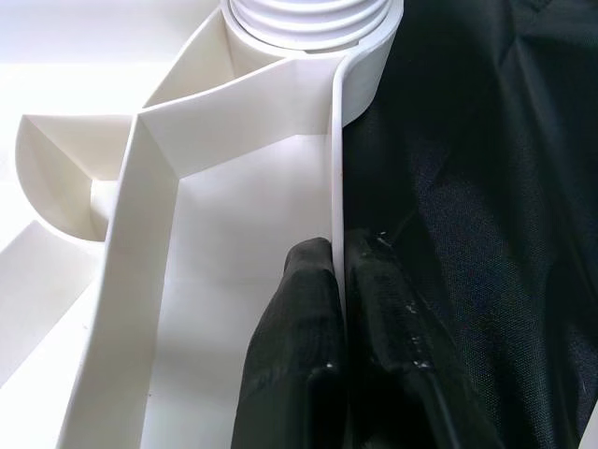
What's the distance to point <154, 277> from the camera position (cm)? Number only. 13.3
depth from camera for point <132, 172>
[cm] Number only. 12.6
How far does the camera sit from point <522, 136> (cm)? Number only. 15.6
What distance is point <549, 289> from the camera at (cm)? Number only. 12.9
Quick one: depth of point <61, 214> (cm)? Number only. 14.1
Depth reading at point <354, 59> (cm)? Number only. 11.9
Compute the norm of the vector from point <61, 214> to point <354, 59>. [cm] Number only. 11.8
